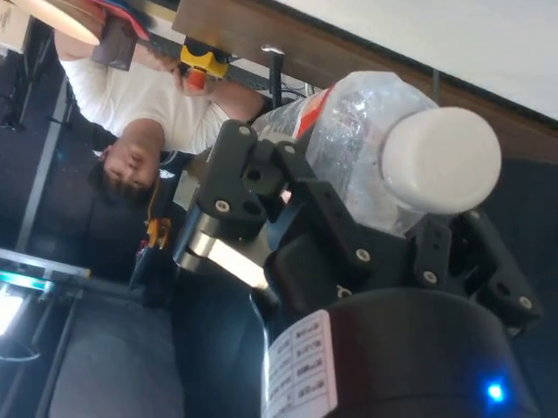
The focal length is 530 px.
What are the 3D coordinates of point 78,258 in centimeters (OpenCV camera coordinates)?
(-165.8, 32.8, 437.3)

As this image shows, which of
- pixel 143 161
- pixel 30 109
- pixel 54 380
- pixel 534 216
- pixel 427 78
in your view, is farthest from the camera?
pixel 30 109

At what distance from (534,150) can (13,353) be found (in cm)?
310.9

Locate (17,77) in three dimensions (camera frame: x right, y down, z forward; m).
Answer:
(-1.817, -0.973, 3.703)

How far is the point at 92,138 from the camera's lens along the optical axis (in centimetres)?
187.6

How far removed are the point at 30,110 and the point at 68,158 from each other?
438 mm

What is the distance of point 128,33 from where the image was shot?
3.657 ft

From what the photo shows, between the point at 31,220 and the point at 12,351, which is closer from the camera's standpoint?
the point at 12,351

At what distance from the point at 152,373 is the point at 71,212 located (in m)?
1.474

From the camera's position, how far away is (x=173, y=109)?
175.2 centimetres

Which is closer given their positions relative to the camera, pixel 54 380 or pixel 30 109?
pixel 54 380

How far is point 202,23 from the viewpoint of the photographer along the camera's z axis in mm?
881

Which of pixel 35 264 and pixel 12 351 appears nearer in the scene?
pixel 12 351

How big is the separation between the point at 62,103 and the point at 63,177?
57.1 centimetres

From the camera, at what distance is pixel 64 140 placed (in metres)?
4.043

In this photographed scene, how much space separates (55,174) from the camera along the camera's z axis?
4.096 metres

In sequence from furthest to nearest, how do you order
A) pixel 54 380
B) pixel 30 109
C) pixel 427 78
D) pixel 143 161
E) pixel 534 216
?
pixel 30 109 → pixel 54 380 → pixel 143 161 → pixel 534 216 → pixel 427 78

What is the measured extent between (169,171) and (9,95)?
2294 mm

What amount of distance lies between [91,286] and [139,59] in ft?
11.093

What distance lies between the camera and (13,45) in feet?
3.804

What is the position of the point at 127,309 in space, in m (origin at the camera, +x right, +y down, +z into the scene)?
(-1.271, 0.762, 4.434)

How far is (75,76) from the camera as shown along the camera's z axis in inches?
63.47

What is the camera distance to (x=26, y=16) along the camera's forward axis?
1.142 metres
